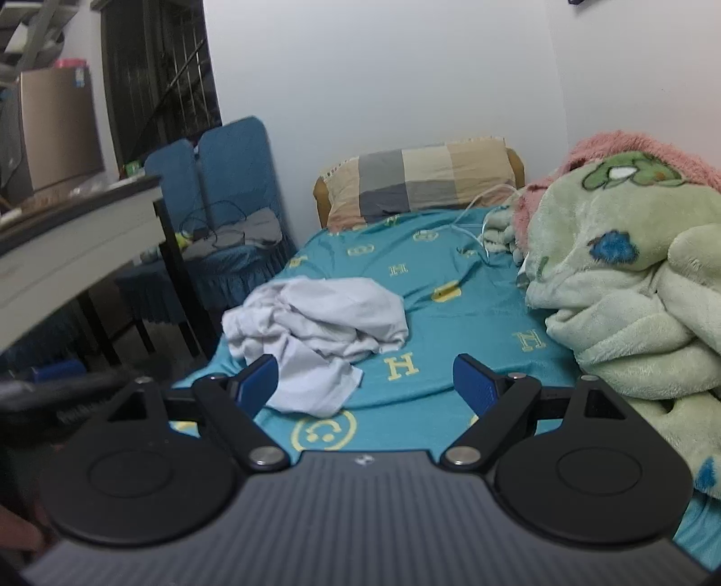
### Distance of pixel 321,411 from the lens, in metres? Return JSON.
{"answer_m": 0.372}

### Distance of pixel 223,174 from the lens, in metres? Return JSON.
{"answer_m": 1.405}

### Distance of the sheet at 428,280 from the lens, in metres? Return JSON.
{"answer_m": 0.671}

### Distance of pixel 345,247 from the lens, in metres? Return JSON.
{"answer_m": 0.946}

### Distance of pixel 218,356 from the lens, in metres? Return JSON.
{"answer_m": 0.569}

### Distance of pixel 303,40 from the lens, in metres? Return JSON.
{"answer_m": 1.168}

